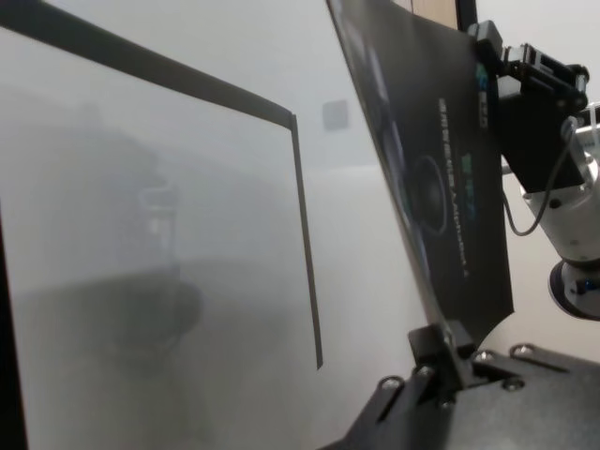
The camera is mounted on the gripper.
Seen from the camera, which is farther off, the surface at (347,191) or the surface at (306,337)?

surface at (347,191)

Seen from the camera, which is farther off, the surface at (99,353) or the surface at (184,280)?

surface at (184,280)

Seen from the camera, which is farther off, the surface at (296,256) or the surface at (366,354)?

surface at (366,354)

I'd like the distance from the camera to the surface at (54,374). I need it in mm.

216

